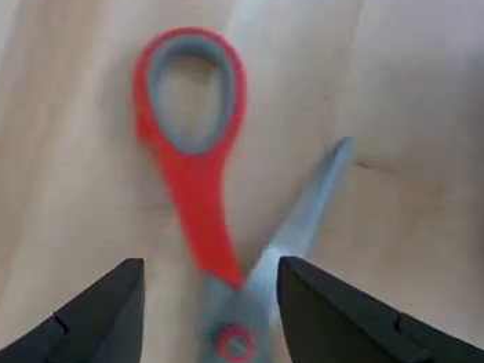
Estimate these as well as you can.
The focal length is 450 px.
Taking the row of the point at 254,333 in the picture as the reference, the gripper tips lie above it.
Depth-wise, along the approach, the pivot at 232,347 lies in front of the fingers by 0.7 in.
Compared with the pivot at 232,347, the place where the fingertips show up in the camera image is higher.
